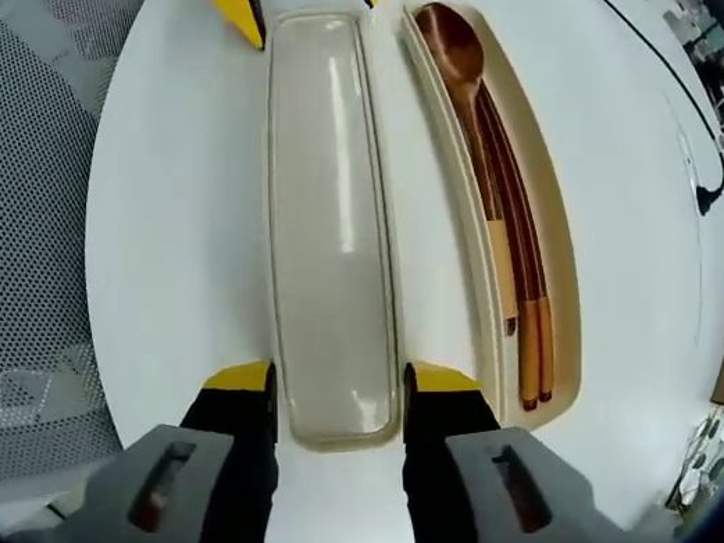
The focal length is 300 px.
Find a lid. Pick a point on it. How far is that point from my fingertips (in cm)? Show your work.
Where the fingertips would meet: pixel (357, 355), depth ~ 12.8 cm
Lid: pixel (327, 188), depth ~ 13.1 cm
Forward = object depth - fingertip depth = 13.1 - 12.8 = 0.3 cm
Right of the fingertips ~ -1.4 cm
Down from the fingertips ~ -7.6 cm
Straight-line distance = sqrt(forward**2 + right**2 + down**2) = sqrt(0.3**2 + (-1.4)**2 + (-7.6)**2) = 7.7 cm
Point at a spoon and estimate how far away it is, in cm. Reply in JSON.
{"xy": [456, 43], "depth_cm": 12.6}
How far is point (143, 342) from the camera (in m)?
0.13
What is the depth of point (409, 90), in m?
0.14
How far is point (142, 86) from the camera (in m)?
0.15
